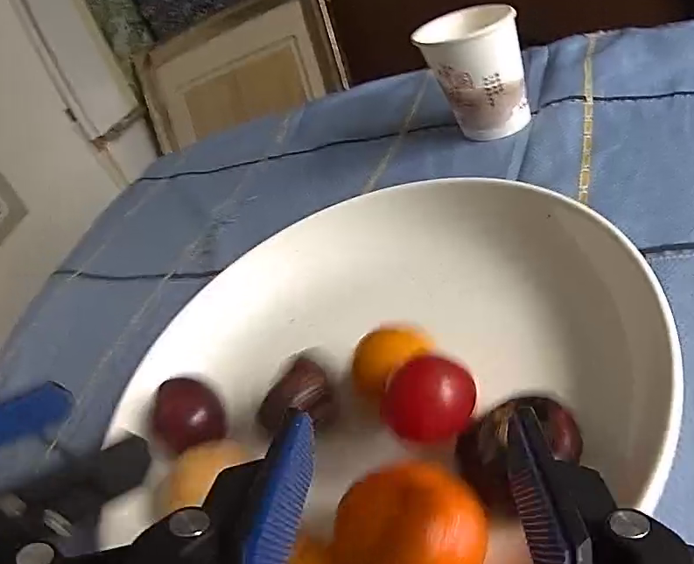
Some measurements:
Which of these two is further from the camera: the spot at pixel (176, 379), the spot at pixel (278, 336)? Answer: the spot at pixel (278, 336)
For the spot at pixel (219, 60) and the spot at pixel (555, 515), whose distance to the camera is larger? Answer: the spot at pixel (219, 60)
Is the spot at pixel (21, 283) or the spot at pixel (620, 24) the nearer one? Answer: the spot at pixel (620, 24)
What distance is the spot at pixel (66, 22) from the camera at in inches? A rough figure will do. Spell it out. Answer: fifty inches
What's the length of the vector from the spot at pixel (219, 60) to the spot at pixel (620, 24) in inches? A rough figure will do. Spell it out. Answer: thirty-nine inches
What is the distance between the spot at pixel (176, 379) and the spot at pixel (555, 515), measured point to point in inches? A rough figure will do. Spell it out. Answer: eight inches
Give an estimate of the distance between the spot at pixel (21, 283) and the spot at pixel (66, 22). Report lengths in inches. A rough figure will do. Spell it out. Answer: twenty-nine inches
